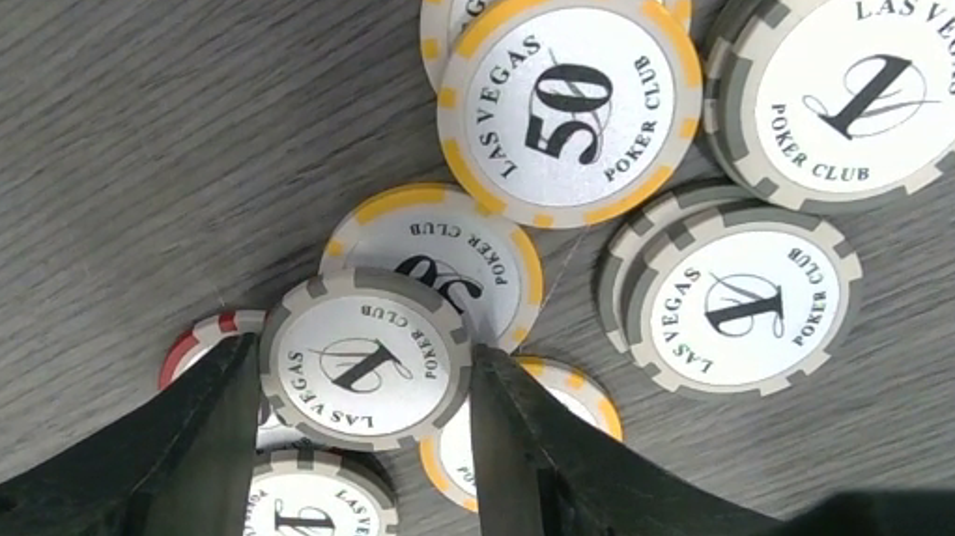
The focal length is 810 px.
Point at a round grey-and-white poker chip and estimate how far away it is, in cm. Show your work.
Position in the image: (750, 279)
Endpoints: (632, 300), (858, 300)
Size in pixels = 858 - 632 = 226 px
True size ≈ 3.9 cm
Distance from the camera = focal length · true size / size in pixels = 810 · 3.9 / 226 = 14.0 cm
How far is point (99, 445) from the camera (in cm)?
9.5
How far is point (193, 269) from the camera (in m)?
0.15
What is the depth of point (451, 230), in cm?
13.8
